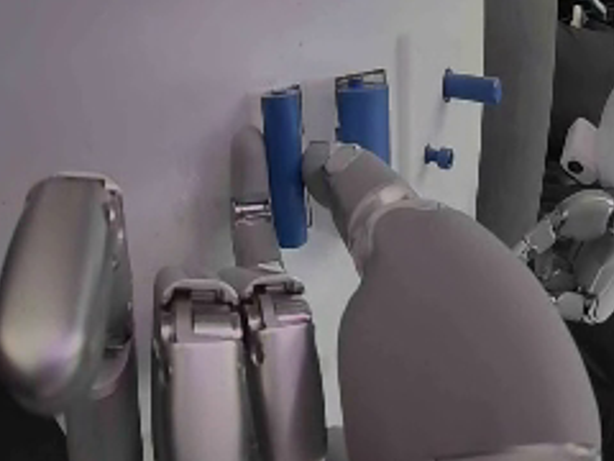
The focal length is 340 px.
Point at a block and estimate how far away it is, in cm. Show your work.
Pixel: (362, 113)
Edges: (338, 116), (390, 116)
Apparent size = 390 − 338 = 52 px
Physical size ≈ 2.5 cm
Depth = focal length × physical size ÷ apparent size = 340 × 2.5 ÷ 52 = 16.3 cm
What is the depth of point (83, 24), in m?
0.09
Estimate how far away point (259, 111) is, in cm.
14.7
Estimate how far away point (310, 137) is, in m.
0.16
